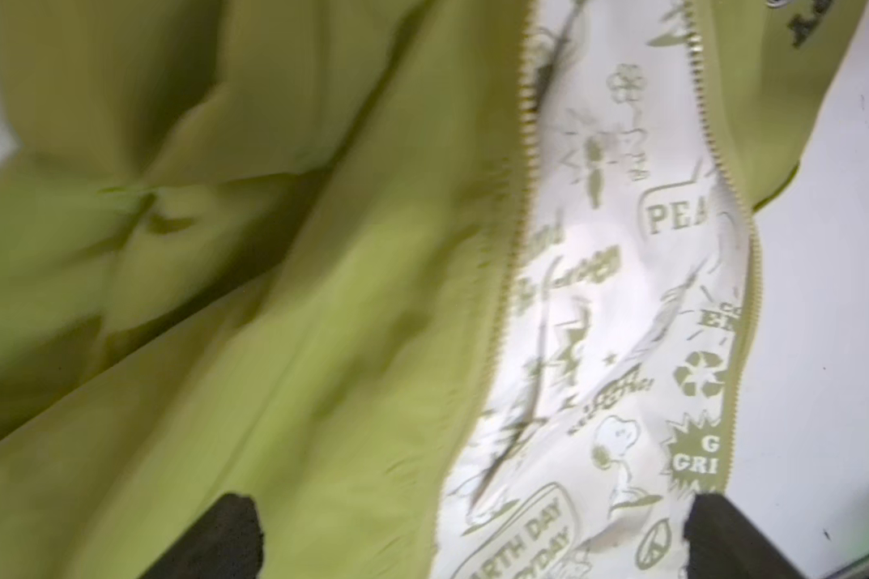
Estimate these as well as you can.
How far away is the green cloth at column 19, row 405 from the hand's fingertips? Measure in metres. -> 0.210m
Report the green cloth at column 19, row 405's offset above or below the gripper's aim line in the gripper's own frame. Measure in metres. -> down by 0.066m
